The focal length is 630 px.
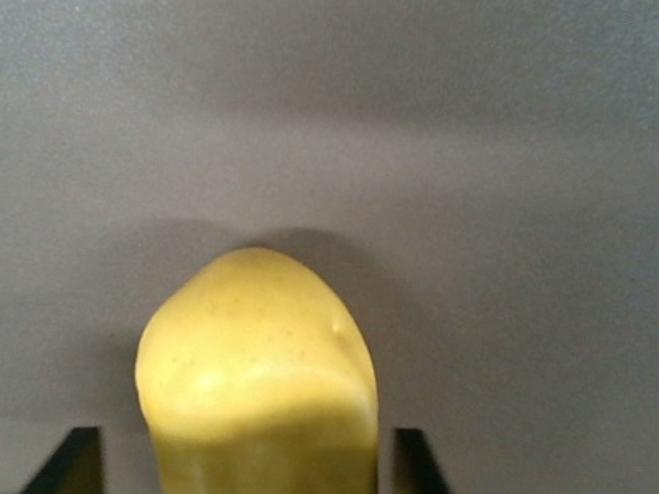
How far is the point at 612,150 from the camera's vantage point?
0.150m

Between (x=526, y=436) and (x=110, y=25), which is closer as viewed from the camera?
(x=110, y=25)

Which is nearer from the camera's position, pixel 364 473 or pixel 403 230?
pixel 364 473

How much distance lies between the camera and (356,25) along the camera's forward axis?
14.0 cm

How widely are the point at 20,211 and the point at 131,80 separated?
4.5 cm

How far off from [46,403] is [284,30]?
0.121 m

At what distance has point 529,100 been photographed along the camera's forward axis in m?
0.146

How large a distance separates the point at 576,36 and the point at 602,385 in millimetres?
90

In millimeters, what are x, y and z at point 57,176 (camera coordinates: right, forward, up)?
(-67, 152, 17)

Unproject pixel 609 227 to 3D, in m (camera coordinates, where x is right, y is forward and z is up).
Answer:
(0.067, 0.157, 0.005)

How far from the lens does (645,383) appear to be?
172 millimetres

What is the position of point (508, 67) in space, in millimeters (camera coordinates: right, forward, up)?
(40, 144, 40)

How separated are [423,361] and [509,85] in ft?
0.238

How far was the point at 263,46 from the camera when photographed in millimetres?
142

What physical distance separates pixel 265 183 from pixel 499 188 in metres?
0.056

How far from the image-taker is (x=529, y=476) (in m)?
0.182

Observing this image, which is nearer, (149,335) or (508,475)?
(149,335)

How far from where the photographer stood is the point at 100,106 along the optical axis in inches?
5.75

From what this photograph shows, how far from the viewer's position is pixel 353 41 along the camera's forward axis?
0.465 feet

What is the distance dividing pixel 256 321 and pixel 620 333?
0.330 ft

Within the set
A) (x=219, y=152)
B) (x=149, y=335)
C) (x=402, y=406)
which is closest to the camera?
(x=149, y=335)

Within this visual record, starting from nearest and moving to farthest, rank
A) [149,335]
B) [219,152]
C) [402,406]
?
[149,335], [219,152], [402,406]

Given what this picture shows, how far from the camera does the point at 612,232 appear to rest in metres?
0.157
